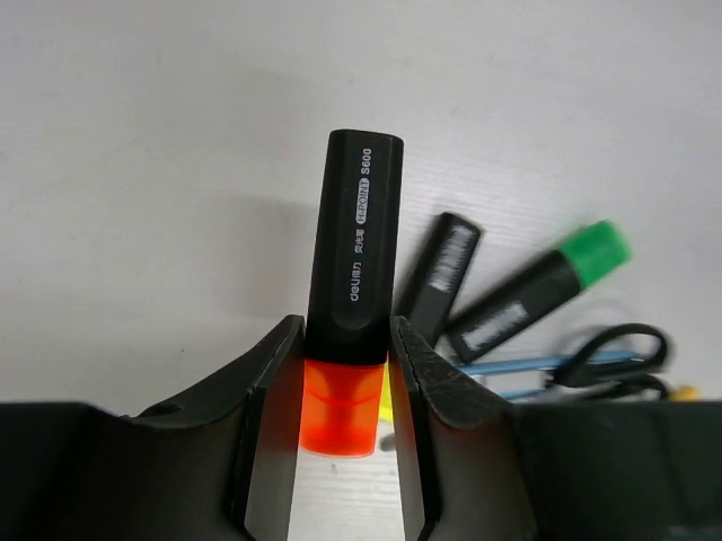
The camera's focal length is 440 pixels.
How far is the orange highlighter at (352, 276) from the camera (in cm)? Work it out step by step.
Actual size ≈ 9.7 cm
Endpoints: (335, 455), (367, 132)
Apparent size = √((367 − 335)² + (455 − 132)²) = 325 px
Distance from the camera = focal length × actual size ÷ apparent size = 440 × 9.7 ÷ 325 = 13.1 cm
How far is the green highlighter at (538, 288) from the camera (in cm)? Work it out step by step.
Actual size ≈ 10.5 cm
Endpoints: (452, 346), (621, 234)
Apparent size = √((621 − 452)² + (346 − 234)²) = 203 px
Distance from the camera = focal length × actual size ÷ apparent size = 440 × 10.5 ÷ 203 = 22.8 cm
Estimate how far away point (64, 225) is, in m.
0.20
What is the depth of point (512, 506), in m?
0.03
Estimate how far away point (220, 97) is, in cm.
20.5
